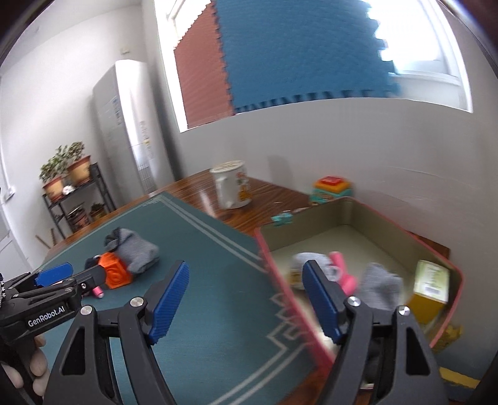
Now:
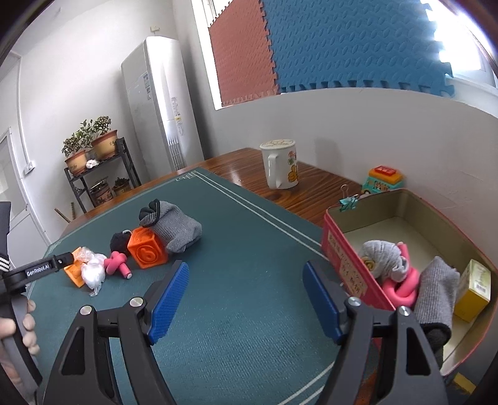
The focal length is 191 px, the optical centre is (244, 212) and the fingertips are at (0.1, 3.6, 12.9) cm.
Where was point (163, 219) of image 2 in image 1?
[124, 245]
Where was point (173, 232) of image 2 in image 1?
[133, 256]
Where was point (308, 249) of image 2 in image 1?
[249, 265]
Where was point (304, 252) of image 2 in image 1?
[245, 268]
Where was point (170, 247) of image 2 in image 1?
[130, 269]
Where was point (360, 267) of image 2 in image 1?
[281, 282]
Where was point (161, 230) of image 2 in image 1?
[123, 254]
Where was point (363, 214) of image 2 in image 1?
[303, 227]
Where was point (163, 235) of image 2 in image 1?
[124, 259]
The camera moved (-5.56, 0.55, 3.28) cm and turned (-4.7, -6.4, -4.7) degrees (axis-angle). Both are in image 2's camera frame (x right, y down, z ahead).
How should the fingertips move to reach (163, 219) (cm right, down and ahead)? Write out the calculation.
In image 1: (124, 245)
Lens distortion: too large to triangulate
Depth by eye ≈ 26.8 cm
Right of the camera ≈ -12.1 cm
Down from the camera ≈ 1.2 cm
Offset = (right, down, depth) - fingertips = (-12.1, 1.2, 26.8) - (0.1, 3.6, 12.9) = (-12.2, -2.4, 13.9) cm
If I closed now, would that point be between the fingertips? no
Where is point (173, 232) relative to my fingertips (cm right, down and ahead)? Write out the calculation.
In image 1: (133, 256)
Lens distortion: too large to triangulate
Depth by eye ≈ 26.9 cm
Right of the camera ≈ -10.5 cm
Down from the camera ≈ 3.1 cm
Offset = (right, down, depth) - fingertips = (-10.5, 3.1, 26.9) - (0.1, 3.6, 12.9) = (-10.6, -0.5, 14.0) cm
If I closed now, would that point be between the fingertips? no
